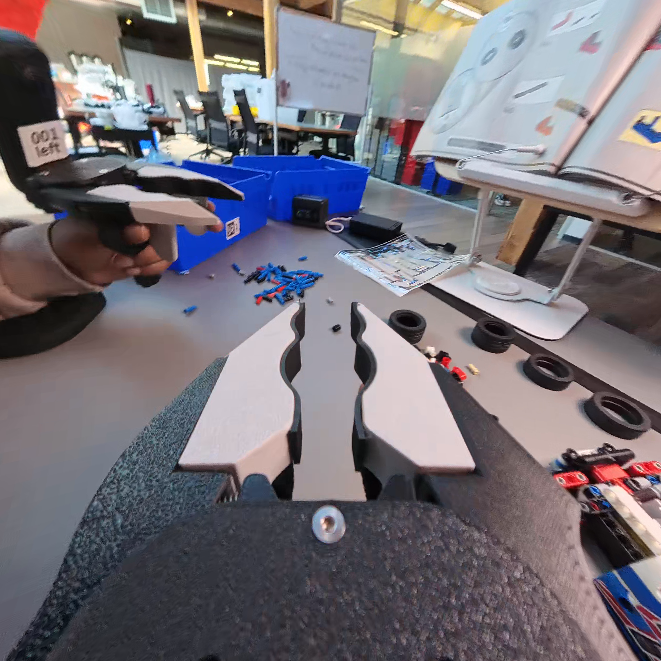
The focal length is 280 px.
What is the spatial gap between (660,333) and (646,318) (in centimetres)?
16.8

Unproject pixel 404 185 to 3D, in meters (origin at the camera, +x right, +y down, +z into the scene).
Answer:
(1.301, -2.575, 4.909)

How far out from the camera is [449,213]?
3.560 metres

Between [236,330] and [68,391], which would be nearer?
[68,391]

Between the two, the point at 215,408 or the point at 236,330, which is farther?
the point at 236,330

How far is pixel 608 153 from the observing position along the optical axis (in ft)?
0.869

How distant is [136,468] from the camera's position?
0.203 feet

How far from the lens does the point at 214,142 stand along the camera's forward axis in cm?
419.4

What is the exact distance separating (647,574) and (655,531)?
0.074ft

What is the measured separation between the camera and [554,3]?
0.323 m

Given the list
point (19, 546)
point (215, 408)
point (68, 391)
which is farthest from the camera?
point (68, 391)

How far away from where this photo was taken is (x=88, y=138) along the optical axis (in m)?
2.312

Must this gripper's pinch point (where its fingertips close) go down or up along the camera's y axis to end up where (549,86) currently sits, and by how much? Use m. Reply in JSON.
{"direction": "up", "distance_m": 0.265}

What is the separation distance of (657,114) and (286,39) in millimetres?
3070

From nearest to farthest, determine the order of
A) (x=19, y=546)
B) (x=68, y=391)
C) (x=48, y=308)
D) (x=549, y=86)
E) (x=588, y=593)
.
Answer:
(x=588, y=593) < (x=19, y=546) < (x=68, y=391) < (x=48, y=308) < (x=549, y=86)

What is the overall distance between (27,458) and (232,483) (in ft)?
0.777

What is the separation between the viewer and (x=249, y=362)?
93 mm

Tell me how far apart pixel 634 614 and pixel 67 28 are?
836.0 cm

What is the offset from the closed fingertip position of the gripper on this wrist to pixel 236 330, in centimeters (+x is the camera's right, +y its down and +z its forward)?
(-10.9, 1.4, 16.9)

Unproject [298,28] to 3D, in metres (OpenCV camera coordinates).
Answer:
(-0.261, -2.470, 2.270)

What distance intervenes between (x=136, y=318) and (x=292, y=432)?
13.24 inches

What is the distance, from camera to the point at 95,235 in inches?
9.93

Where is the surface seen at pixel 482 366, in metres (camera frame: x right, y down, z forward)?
(0.166, 0.039, 0.304)

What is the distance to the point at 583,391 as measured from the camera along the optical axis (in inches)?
11.24

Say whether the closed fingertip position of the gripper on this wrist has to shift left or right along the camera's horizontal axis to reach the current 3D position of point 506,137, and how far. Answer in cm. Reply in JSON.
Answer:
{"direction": "right", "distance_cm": 22.3}

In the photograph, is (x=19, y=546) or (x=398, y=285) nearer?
(x=19, y=546)

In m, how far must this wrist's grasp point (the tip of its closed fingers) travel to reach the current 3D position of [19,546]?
0.222
